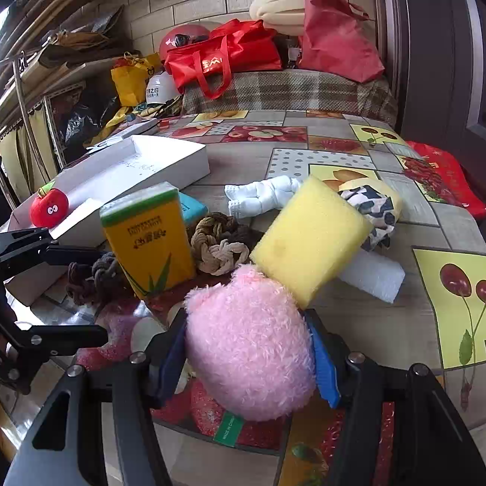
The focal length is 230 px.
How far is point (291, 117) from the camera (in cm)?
49.7
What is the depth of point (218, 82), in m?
0.61
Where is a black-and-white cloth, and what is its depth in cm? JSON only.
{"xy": [369, 205], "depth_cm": 13.9}
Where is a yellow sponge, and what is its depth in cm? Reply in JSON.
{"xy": [317, 233], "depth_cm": 10.8}
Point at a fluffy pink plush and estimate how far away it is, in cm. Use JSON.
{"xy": [248, 341], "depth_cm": 8.8}
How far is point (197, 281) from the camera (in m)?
0.17
